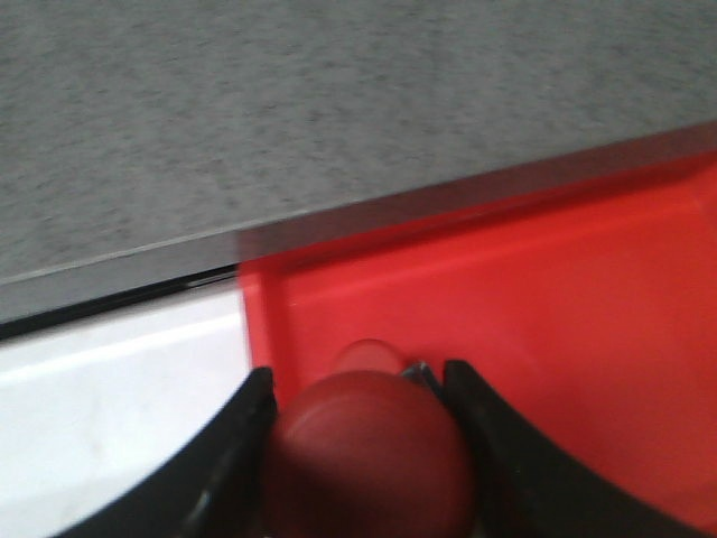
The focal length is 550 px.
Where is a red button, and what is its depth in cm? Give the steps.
Location: (370, 454)
Edges: (271, 439), (464, 439)
Apparent size = 464 - 271 = 193 px
Real size ~ 3.2 cm
Depth = focal length * real size / apparent size = 550 * 3.2 / 193 = 9.1 cm
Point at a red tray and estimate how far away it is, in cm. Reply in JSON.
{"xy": [560, 325], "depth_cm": 35.3}
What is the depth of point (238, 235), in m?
0.30
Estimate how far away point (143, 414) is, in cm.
35.0
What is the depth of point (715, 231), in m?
0.37
